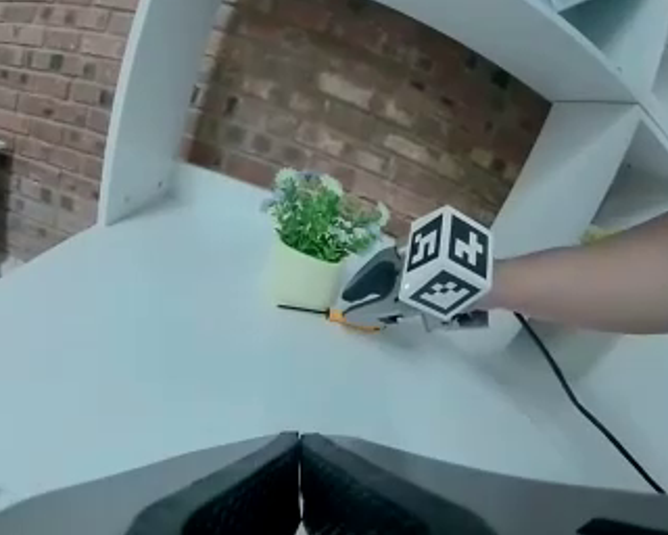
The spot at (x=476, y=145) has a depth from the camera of 27.2 in.
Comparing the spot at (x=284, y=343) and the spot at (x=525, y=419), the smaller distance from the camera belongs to the spot at (x=284, y=343).
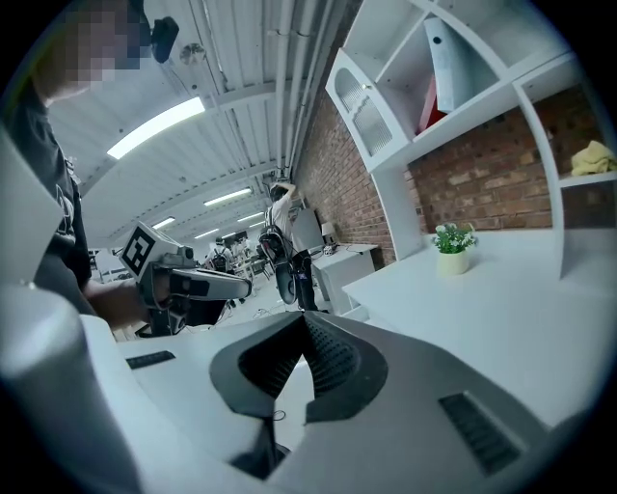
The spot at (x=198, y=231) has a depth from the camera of 153.5 in.
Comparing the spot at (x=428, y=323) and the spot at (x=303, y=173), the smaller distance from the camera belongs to the spot at (x=428, y=323).
